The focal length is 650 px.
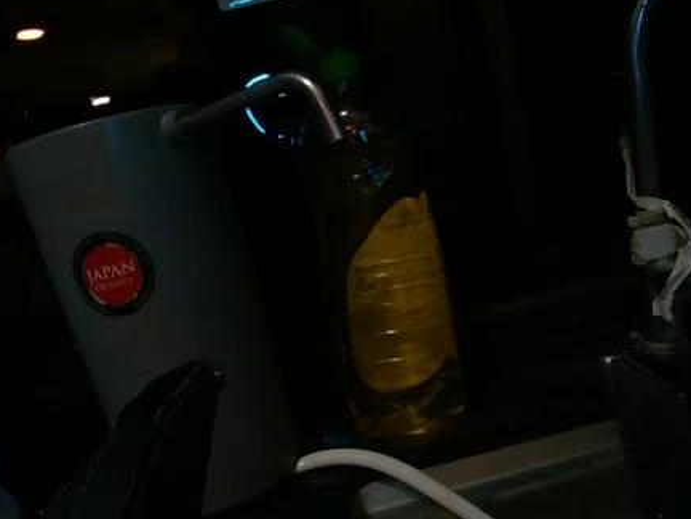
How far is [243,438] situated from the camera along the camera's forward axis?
39.6cm

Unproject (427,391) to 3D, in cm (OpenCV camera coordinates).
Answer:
(5.9, 9.4, 46.0)

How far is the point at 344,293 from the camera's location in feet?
1.50

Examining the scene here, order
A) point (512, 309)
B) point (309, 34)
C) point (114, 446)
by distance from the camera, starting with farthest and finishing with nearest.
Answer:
point (512, 309) > point (309, 34) > point (114, 446)

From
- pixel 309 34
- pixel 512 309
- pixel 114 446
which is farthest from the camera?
pixel 512 309

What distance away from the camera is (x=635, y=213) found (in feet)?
1.70

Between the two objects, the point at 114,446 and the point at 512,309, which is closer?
the point at 114,446

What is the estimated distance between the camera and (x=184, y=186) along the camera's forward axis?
0.37 m

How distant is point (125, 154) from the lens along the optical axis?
354 mm

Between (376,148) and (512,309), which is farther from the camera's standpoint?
(512,309)

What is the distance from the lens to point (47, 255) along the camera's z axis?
1.226 ft

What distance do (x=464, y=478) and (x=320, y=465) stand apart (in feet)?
0.31

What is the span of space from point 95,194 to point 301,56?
154 mm

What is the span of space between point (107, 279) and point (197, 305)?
51 millimetres

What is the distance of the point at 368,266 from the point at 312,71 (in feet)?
0.44

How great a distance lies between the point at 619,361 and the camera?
0.10 meters

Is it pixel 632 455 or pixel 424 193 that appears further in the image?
pixel 424 193

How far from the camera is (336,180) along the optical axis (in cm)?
43.1

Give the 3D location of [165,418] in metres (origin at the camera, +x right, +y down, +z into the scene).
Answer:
(-0.024, 0.021, 0.086)

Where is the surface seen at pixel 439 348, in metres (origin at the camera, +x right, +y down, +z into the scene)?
(0.067, 0.063, 0.460)

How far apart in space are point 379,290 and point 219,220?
129mm

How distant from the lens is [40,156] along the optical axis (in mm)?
355

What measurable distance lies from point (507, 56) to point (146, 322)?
0.33 meters
